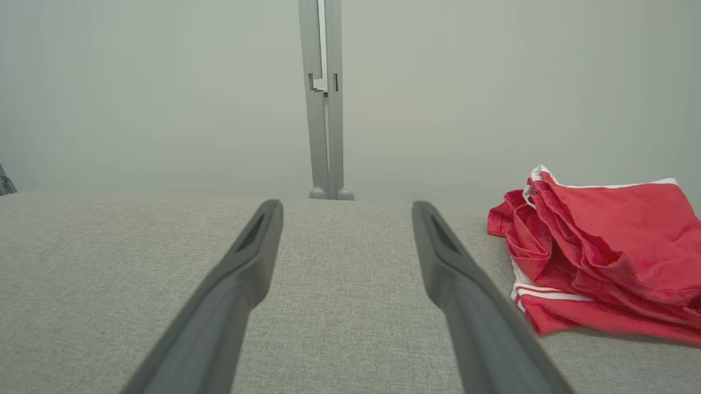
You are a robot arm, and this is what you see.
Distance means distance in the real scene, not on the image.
Operator: Give an estimate of the distance between the spot at pixel <233, 168> and the spot at pixel <35, 322>. Tell me briefly.
Robot: 55.2 centimeters or so.
Operator: Who's closer to the camera, the spot at pixel <233, 168> or the spot at pixel <35, 322>? Tell me briefly.
Robot: The closer one is the spot at pixel <35, 322>.
Operator: How far is the spot at pixel <435, 126> from where the picture was taken? Tell me briefly.
Robot: 67.6 centimeters or so.
Operator: How far is it from the spot at pixel <559, 297> over to the spot at pixel <353, 23>? Tell me briefly.
Robot: Approximately 55.4 centimeters.
